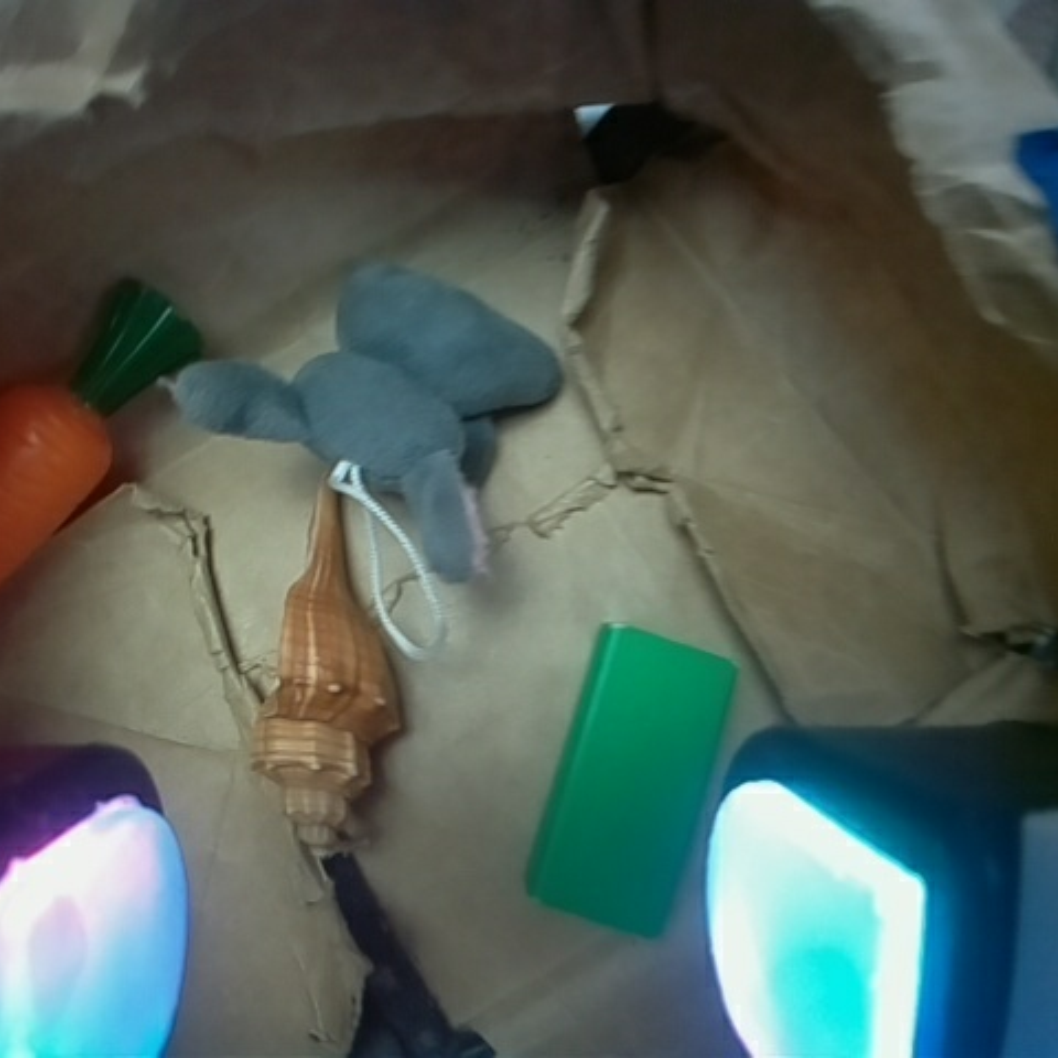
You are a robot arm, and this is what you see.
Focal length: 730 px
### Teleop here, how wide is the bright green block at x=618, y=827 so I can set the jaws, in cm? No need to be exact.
That'd be about 3 centimetres.

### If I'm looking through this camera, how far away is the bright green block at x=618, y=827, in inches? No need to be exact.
Its depth is about 6 inches.

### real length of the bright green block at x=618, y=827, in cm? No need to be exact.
About 6 centimetres, I think.

